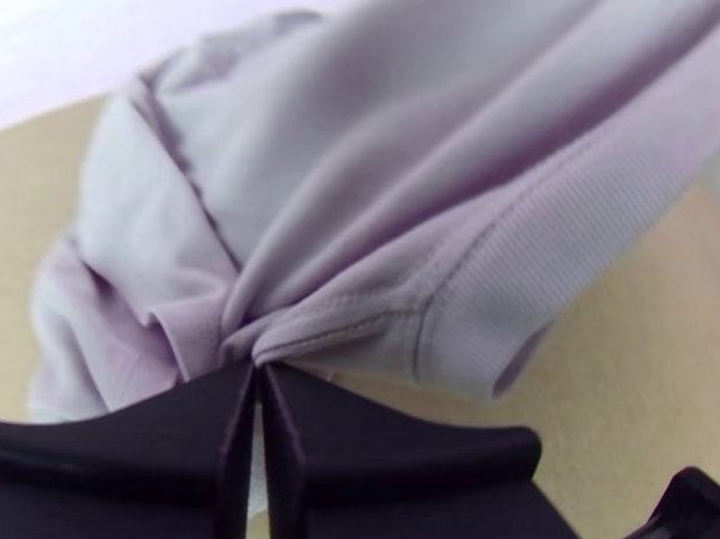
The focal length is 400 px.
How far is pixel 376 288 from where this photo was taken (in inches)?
4.10

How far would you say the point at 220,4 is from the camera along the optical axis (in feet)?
0.804

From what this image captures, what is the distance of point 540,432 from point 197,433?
181 millimetres

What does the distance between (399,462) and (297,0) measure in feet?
1.132

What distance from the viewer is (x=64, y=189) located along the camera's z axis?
0.585ft

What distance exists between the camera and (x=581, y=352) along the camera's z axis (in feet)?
0.684

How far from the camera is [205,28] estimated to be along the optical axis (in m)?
0.253

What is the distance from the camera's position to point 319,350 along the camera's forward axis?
10.5 centimetres

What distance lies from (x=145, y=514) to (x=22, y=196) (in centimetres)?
22.6

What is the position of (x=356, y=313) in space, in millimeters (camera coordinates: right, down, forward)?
(-1, 11, 104)

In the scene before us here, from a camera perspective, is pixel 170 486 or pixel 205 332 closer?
pixel 170 486

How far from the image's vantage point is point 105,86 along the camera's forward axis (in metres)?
0.234

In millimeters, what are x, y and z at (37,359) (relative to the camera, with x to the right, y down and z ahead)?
(-135, 41, 129)

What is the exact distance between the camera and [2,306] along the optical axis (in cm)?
13.5

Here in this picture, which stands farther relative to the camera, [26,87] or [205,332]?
[26,87]

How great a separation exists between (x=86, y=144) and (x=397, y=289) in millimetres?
218

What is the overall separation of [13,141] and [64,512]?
28.0 centimetres

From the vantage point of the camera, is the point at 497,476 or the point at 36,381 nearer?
the point at 497,476

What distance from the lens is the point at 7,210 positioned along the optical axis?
0.160m

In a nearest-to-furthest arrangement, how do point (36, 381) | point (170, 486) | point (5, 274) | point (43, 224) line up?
point (170, 486), point (36, 381), point (5, 274), point (43, 224)

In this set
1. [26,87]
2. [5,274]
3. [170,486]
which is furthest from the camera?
[26,87]

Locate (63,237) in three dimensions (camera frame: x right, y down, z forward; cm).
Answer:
(-14.4, -1.6, 15.8)

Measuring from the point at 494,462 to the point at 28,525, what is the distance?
0.179 ft
